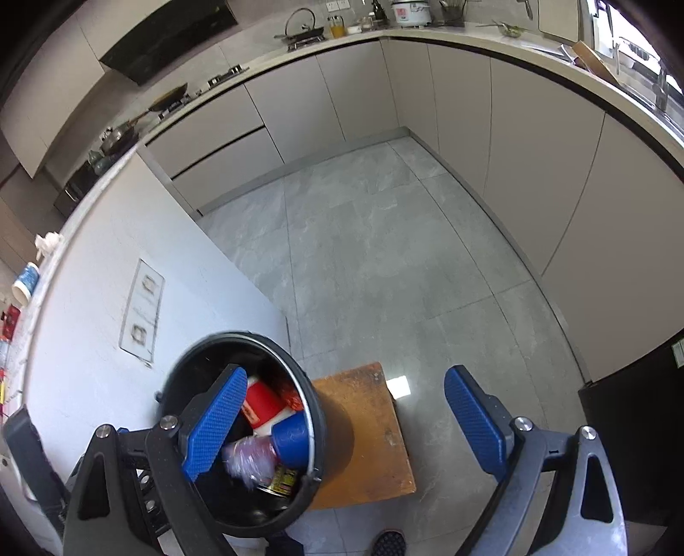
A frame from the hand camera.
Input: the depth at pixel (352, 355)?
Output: The depth is 0.947 m.
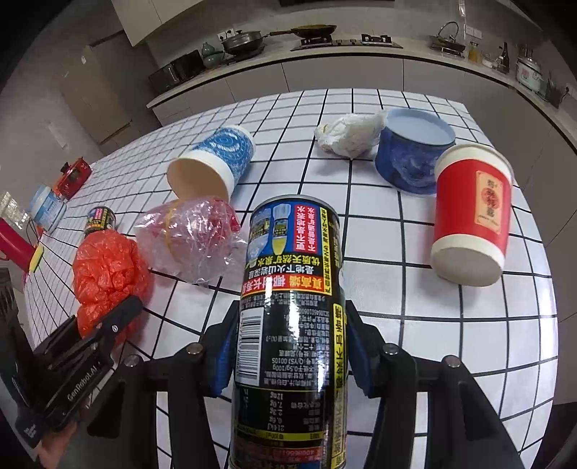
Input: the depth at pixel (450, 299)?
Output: The depth is 0.120 m.
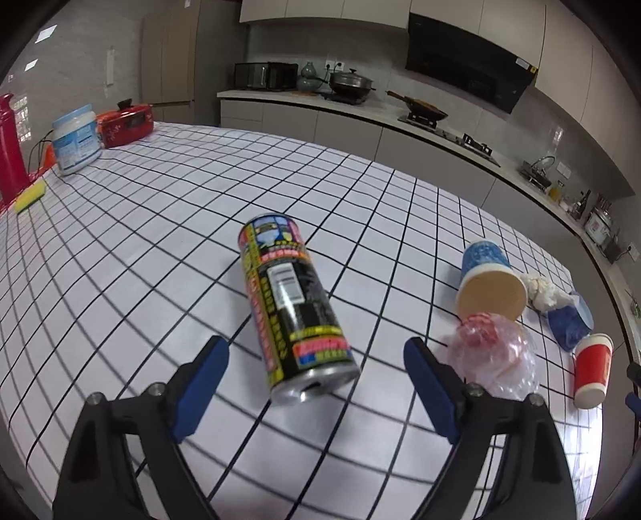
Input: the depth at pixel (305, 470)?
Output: The depth is 0.110 m.
